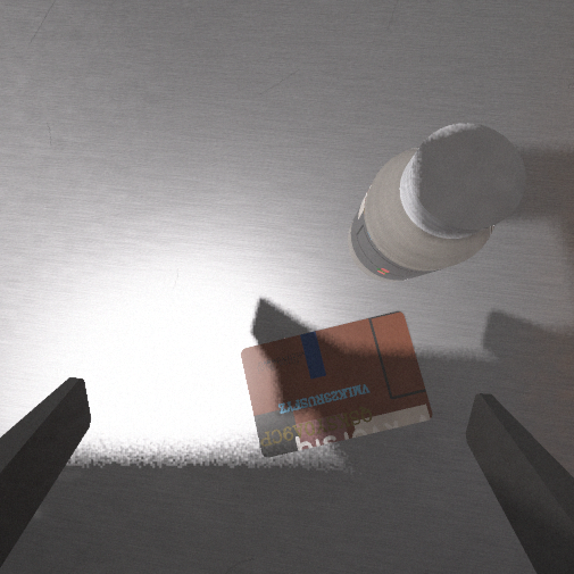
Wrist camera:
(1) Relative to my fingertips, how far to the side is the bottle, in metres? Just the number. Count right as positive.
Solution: +0.042
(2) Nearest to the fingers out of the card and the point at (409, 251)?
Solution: point at (409, 251)
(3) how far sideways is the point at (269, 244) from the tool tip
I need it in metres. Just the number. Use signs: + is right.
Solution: -0.008
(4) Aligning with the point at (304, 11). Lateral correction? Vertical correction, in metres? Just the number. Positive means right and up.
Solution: (+0.010, +0.134)
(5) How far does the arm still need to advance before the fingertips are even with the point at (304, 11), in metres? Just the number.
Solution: 0.172
